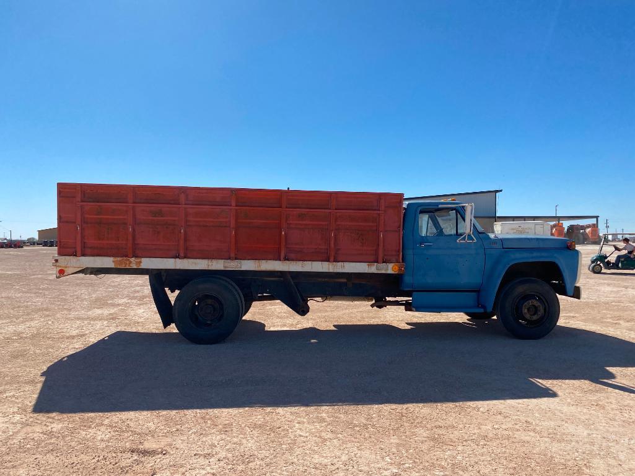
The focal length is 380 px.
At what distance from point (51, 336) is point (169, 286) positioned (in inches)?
81.6

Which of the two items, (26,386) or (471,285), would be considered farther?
(471,285)

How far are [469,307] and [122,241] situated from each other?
5909mm

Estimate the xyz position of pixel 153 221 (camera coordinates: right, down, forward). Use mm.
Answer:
(-2667, -272, 6105)

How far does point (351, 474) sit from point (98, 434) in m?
2.19

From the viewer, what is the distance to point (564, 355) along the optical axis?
5570mm

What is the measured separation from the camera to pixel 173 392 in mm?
4121

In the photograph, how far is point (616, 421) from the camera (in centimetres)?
354

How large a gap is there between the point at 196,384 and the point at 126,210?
3222 mm

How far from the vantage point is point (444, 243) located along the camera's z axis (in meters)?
6.45

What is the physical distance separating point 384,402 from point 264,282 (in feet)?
10.8

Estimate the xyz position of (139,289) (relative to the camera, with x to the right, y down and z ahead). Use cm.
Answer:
(-577, 168, 1215)

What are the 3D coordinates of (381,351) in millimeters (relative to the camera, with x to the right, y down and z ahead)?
(975, 1724, 5684)

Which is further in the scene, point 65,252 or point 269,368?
point 65,252

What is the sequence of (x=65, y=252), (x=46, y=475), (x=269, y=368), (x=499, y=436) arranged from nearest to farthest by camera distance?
(x=46, y=475), (x=499, y=436), (x=269, y=368), (x=65, y=252)

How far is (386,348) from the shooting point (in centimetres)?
585

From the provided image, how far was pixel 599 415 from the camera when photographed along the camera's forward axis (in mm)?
3658

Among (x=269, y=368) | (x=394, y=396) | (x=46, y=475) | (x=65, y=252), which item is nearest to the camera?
(x=46, y=475)

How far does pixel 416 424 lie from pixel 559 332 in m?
5.07

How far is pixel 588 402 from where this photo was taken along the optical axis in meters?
3.95

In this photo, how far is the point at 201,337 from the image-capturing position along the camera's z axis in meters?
6.09

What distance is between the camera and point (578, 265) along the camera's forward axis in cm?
670

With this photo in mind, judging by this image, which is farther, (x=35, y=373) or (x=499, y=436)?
(x=35, y=373)
